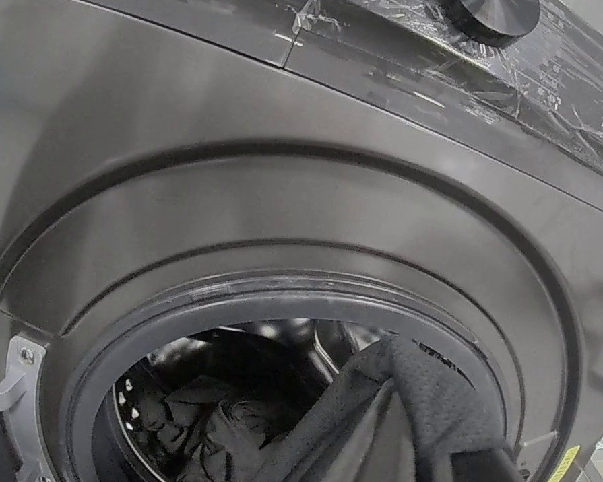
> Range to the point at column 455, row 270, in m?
About 0.188 m.
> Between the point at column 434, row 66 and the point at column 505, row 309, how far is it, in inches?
About 6.2 in.
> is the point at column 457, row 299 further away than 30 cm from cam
No.
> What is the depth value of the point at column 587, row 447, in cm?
About 24.5 cm.
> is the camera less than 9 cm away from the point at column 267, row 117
No.
